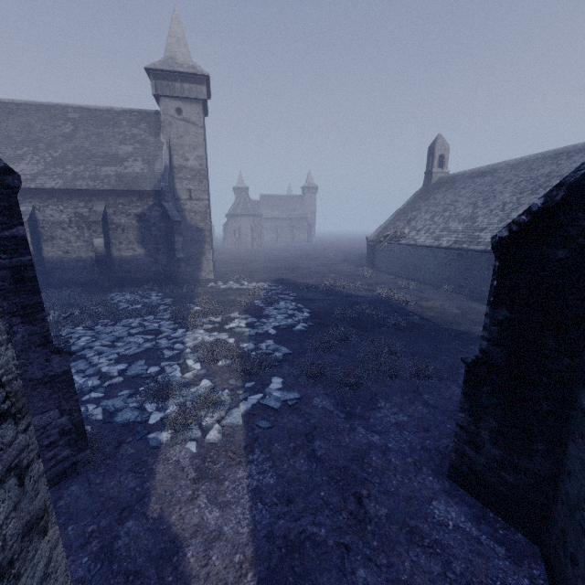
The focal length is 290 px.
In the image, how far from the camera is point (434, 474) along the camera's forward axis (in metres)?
5.11

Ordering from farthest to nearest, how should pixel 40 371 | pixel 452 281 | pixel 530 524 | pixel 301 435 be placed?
pixel 452 281 > pixel 301 435 > pixel 40 371 > pixel 530 524

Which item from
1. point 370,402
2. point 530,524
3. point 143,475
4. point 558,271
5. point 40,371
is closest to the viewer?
point 558,271

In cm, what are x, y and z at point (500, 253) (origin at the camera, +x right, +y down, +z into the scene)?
(279, -52, 392)

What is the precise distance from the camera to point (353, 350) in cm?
1030

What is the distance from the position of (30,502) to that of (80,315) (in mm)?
14872

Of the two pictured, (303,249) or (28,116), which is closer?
(28,116)

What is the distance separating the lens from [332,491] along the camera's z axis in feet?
15.8

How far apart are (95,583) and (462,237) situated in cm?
2226

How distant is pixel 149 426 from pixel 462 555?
19.7 feet

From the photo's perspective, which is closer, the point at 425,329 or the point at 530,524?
the point at 530,524

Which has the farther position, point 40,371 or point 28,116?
point 28,116

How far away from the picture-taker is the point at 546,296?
3.56m

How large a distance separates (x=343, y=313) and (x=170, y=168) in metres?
17.4

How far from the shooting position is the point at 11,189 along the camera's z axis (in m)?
4.07

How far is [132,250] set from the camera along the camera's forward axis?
2136cm

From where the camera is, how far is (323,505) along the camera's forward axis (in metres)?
4.57

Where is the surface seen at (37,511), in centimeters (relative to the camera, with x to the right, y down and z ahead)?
(-173, 149, 199)

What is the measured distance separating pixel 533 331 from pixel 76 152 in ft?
88.6

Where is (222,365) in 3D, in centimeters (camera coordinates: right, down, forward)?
(-221, 230, 924)

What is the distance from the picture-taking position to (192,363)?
928 centimetres

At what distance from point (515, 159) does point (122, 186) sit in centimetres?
2833

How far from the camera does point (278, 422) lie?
651cm
